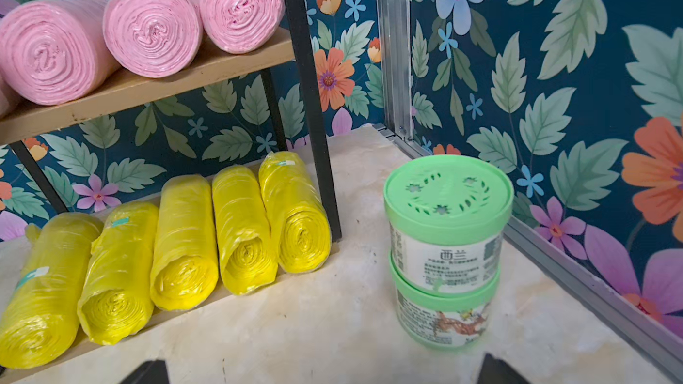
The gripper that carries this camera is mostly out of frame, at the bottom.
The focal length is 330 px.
### Tell me the distance from the viewpoint to the pink rolls.
A: 6.7 in
B: 12.2 in
C: 22.2 in
A

### The pink rolls: lateral and vertical shift needed to align the TCP?
A: 5.7 in right; 2.9 in up
B: 5.7 in left; 2.9 in down
C: 5.7 in left; 2.9 in up
D: 5.7 in right; 2.9 in down
C

